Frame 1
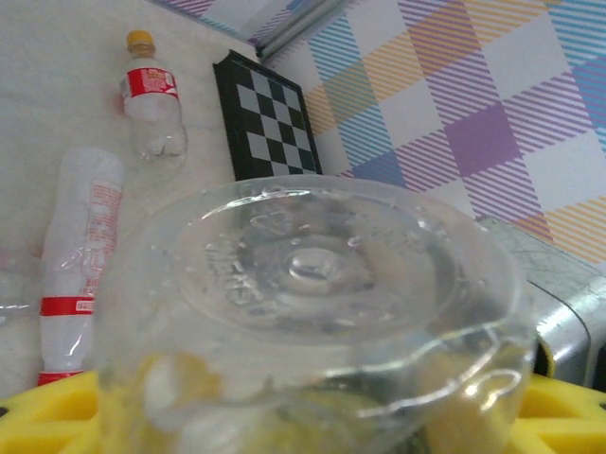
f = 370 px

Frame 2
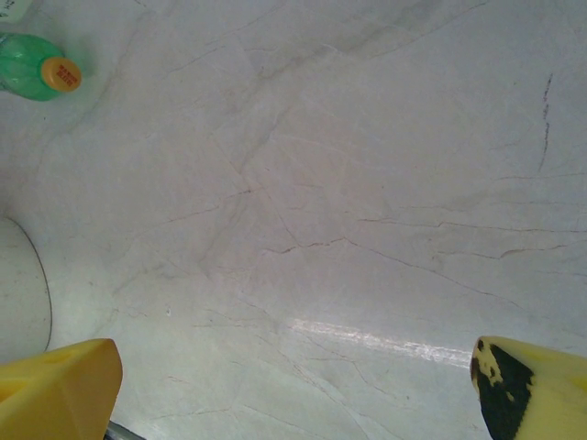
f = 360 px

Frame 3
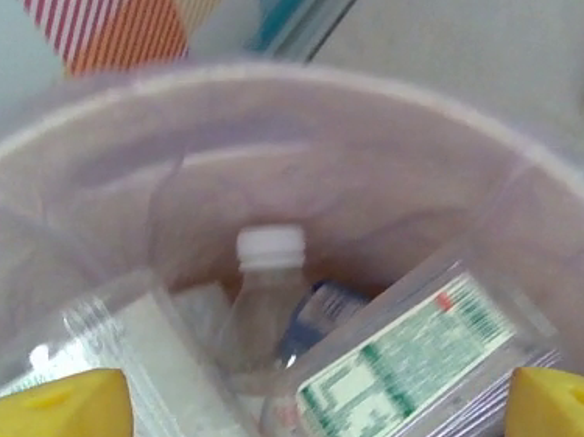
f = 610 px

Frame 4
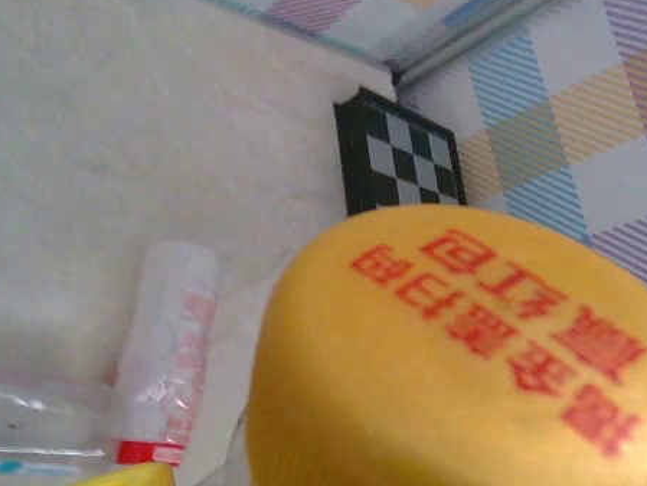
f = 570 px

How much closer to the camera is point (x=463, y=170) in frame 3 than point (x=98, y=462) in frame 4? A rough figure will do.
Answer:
111 mm.
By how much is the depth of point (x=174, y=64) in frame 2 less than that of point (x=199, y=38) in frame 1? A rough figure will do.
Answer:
283 mm.
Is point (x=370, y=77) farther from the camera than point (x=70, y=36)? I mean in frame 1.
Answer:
Yes.
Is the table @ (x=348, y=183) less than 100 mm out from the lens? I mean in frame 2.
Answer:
No.
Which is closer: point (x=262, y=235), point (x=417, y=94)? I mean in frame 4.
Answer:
Point (x=262, y=235).
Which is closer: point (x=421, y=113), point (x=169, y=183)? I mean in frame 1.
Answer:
Point (x=169, y=183).
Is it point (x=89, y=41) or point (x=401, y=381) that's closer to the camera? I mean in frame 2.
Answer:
Point (x=401, y=381).
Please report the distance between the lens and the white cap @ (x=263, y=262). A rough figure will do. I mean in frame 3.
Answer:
Approx. 289 mm.
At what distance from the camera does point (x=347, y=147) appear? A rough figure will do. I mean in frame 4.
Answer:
Approx. 620 mm.
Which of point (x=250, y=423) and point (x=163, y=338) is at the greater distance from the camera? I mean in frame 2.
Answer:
Point (x=163, y=338).
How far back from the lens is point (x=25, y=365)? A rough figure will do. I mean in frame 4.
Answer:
Approx. 345 mm.
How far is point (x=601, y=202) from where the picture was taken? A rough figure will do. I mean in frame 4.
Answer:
Approx. 640 mm.
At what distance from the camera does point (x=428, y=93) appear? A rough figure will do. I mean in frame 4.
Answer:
Approx. 806 mm.
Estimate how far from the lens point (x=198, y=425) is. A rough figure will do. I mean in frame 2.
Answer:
Approx. 350 mm.
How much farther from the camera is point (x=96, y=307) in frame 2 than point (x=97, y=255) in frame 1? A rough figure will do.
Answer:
116 mm.
